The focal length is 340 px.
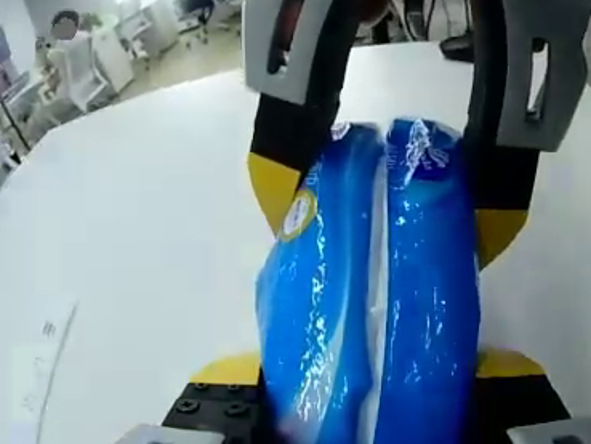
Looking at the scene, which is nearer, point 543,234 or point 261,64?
point 261,64

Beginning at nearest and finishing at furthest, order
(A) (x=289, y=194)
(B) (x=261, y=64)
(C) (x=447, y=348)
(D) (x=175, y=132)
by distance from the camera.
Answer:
1. (C) (x=447, y=348)
2. (B) (x=261, y=64)
3. (A) (x=289, y=194)
4. (D) (x=175, y=132)

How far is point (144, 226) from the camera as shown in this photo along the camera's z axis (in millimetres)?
321

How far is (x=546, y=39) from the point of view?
6.0 centimetres

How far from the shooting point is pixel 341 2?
0.080m

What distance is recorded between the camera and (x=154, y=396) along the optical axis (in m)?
0.202

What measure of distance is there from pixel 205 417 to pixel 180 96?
54.5 cm

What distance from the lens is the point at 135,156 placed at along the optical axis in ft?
1.414

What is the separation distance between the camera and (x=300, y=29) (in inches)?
3.39

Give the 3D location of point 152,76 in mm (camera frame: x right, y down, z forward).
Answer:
(-1702, -1608, 3411)

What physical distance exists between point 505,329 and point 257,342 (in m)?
0.154

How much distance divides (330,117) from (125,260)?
268mm

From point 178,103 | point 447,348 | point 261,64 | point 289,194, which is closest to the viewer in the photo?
point 447,348

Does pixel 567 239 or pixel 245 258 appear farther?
pixel 245 258

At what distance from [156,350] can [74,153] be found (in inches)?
19.40

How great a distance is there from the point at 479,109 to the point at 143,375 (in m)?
0.257

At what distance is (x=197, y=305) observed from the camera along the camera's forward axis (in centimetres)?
24.2

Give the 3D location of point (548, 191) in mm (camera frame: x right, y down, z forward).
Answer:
(196, -22, 211)

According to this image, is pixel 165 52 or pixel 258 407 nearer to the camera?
pixel 258 407

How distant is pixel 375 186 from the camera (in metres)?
0.104

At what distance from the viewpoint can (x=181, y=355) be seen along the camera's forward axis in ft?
0.716

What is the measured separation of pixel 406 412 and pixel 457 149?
8.6 centimetres

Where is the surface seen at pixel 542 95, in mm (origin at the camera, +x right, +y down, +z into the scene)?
(68, -36, 72)
